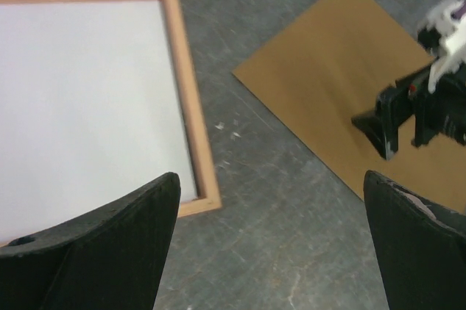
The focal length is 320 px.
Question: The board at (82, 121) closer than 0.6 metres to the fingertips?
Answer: Yes

